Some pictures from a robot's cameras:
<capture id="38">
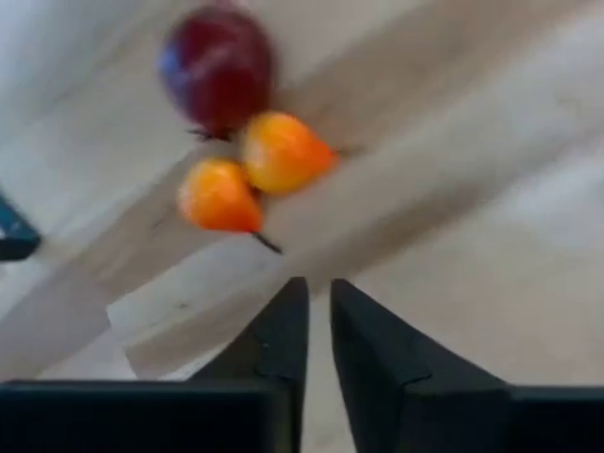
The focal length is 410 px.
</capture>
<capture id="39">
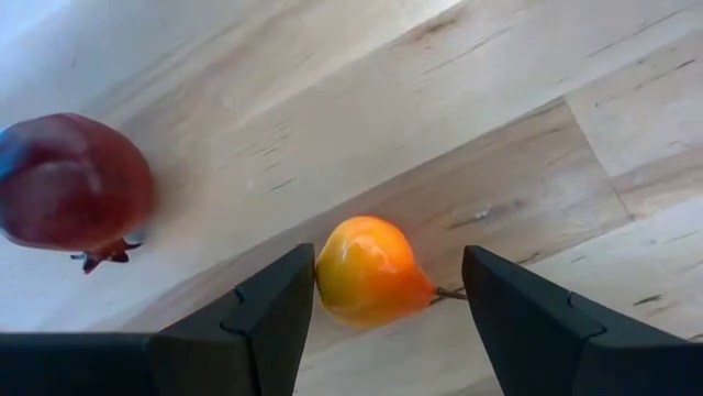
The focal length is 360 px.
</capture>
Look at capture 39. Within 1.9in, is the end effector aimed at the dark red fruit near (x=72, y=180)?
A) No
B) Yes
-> A
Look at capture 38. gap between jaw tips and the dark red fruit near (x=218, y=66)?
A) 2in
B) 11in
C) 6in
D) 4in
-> D
